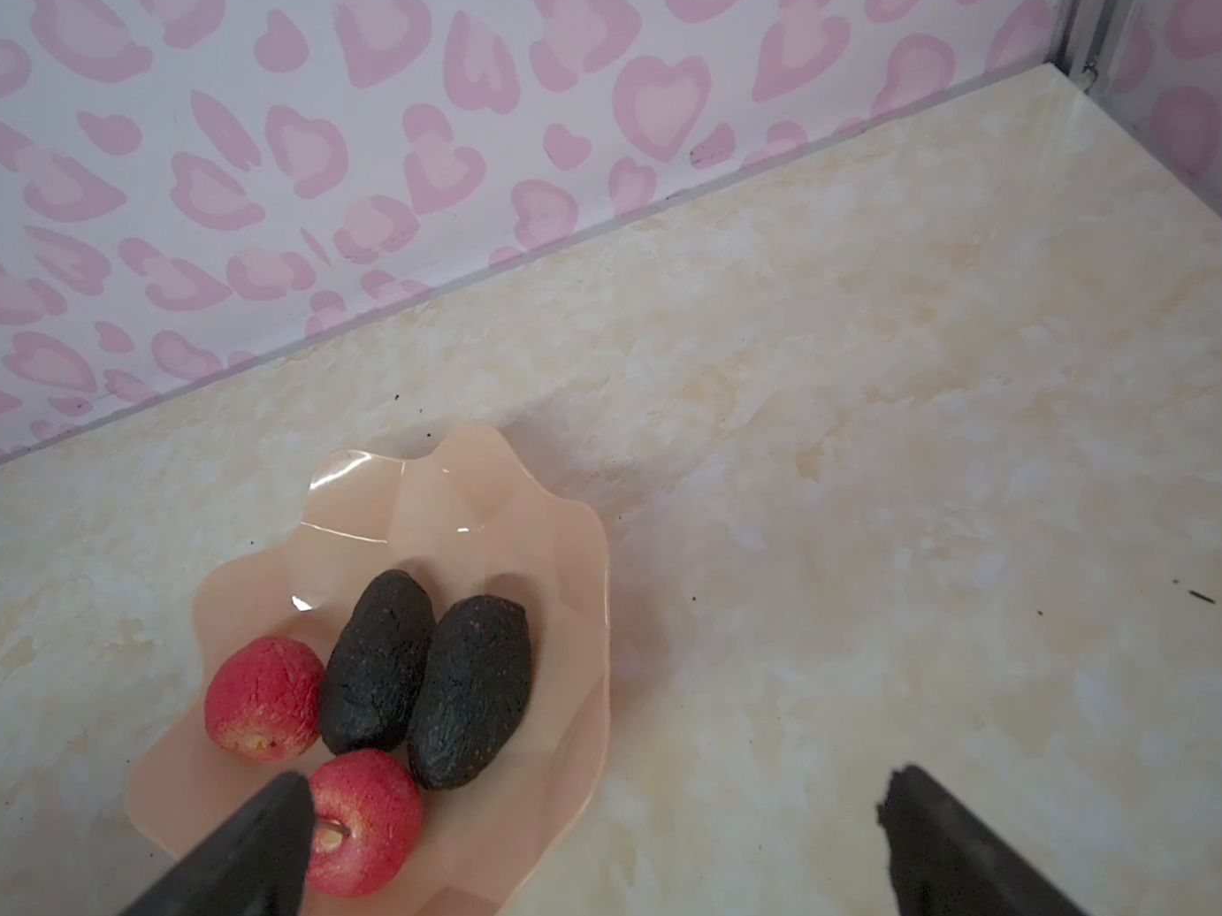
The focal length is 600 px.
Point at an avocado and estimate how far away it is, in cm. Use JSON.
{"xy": [470, 707], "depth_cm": 27.1}
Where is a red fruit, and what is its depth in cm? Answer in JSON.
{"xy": [364, 791], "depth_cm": 25.4}
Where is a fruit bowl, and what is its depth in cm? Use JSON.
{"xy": [453, 515], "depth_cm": 34.7}
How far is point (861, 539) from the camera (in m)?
0.30
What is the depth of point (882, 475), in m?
0.31
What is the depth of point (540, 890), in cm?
26.7
